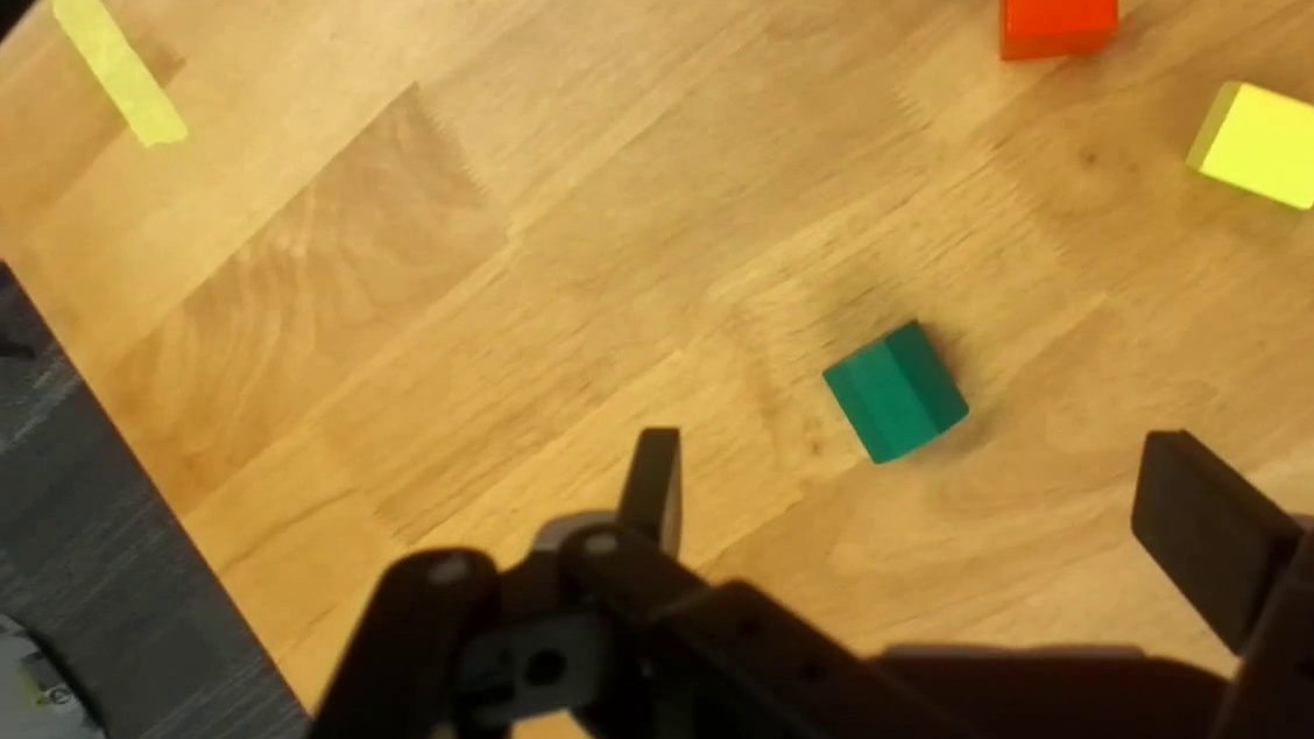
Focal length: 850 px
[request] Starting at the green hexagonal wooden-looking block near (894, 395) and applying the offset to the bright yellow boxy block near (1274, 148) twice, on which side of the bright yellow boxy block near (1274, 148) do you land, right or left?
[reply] right
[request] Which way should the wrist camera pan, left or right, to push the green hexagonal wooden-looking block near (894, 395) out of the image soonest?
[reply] left
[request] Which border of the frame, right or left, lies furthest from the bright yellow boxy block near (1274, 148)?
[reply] left
